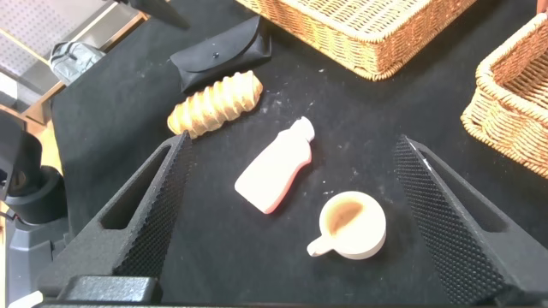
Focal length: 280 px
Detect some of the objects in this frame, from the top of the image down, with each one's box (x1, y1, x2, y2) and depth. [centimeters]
wicker basket: [236, 0, 475, 80]; 28.8 cm
wicker basket: [461, 14, 548, 178]; 21.9 cm
gray backpack: [50, 42, 105, 86]; 165.7 cm
pink plastic bottle: [235, 116, 314, 214]; 30.4 cm
white mug: [307, 192, 386, 260]; 27.1 cm

